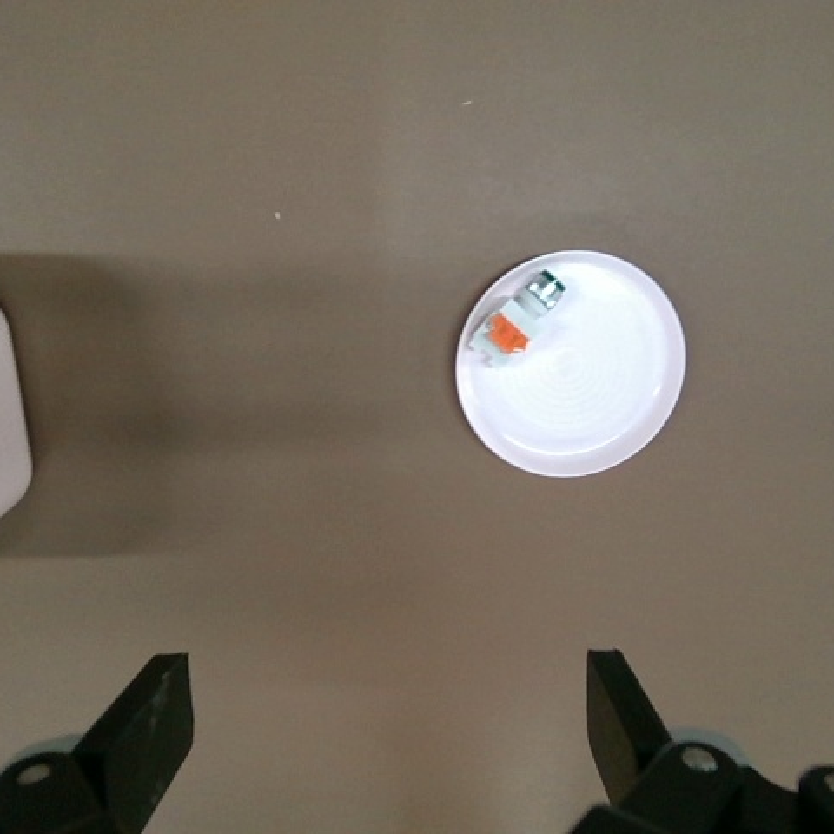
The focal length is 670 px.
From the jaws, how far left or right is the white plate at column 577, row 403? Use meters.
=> Right 0.135 m.
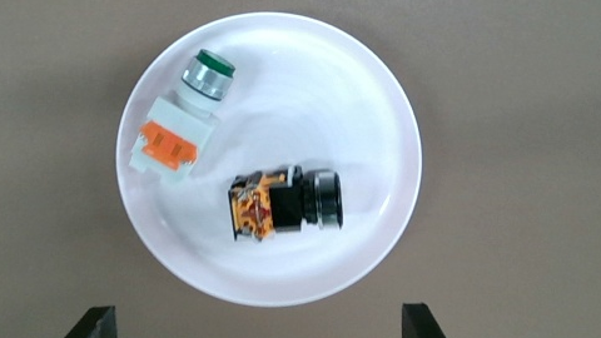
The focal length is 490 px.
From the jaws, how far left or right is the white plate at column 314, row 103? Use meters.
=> Right 0.027 m.
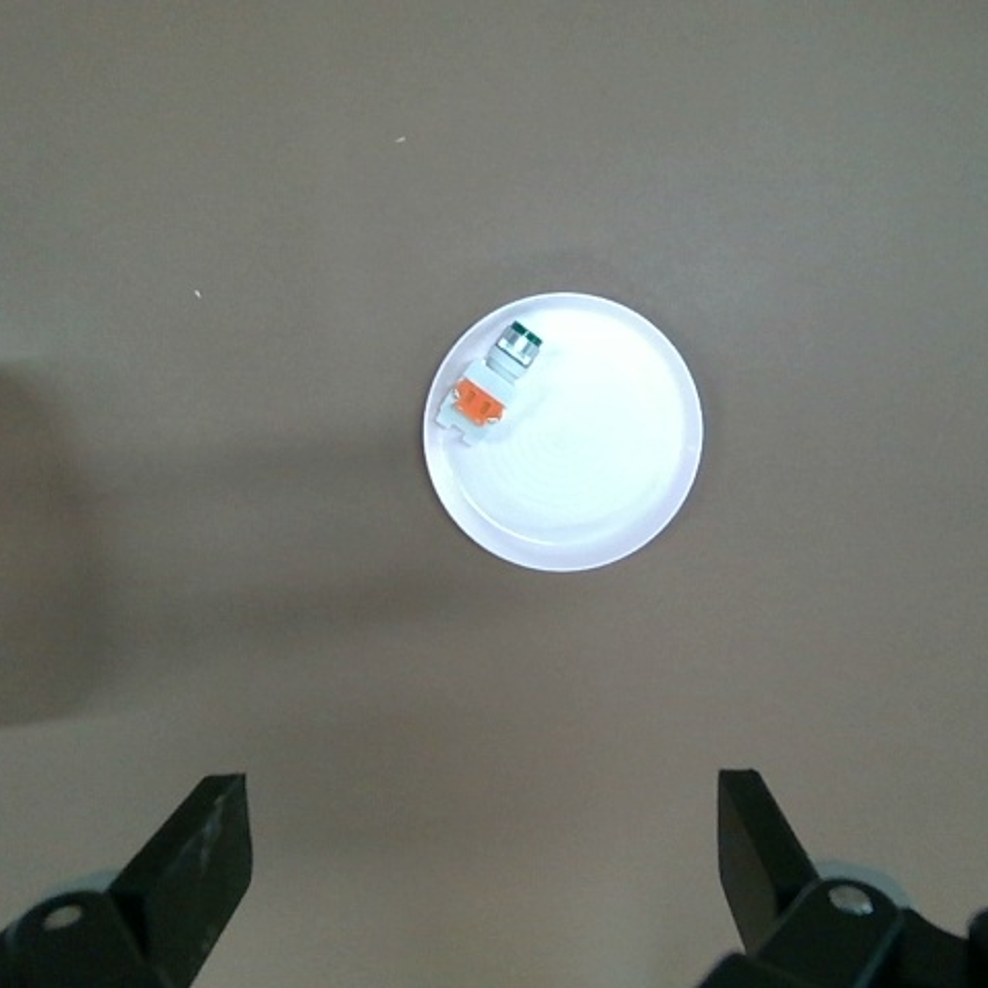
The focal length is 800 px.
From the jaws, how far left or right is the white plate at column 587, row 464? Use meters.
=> Right 0.050 m.
